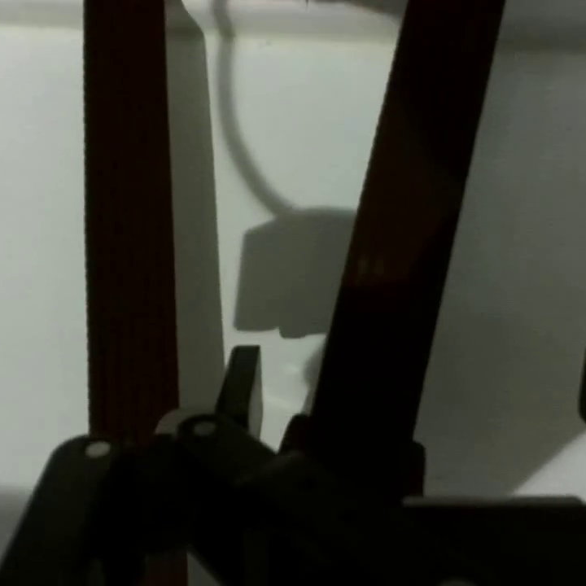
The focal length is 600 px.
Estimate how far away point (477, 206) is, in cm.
20.6
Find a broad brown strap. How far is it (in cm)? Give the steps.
Pixel: (129, 230)
Endpoints: (86, 223), (172, 221)
Span in the image = √((172 − 86)² + (223 − 221)²) = 86 px
True span ≈ 2.4 cm
Distance from the camera = focal length × true span / span in the image = 600 × 2.4 / 86 = 16.7 cm
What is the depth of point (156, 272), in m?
0.168
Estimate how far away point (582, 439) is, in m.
0.194
